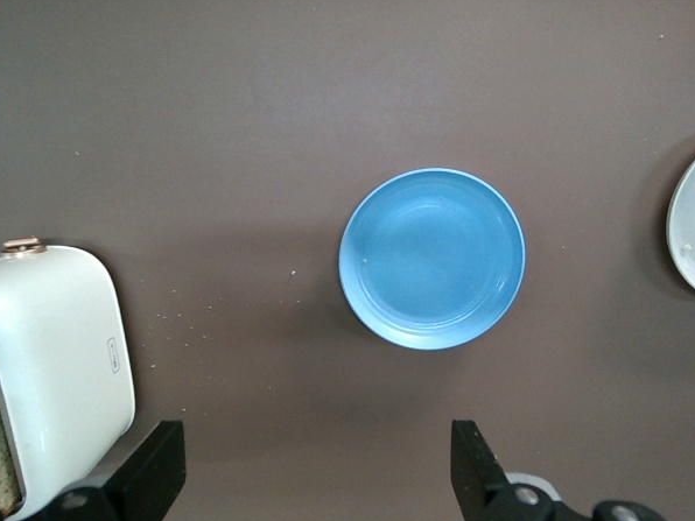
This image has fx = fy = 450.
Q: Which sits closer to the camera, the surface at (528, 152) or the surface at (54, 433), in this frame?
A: The surface at (54, 433).
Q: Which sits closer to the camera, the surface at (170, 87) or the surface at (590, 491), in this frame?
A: The surface at (170, 87).
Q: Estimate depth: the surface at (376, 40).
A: 17.9 in.
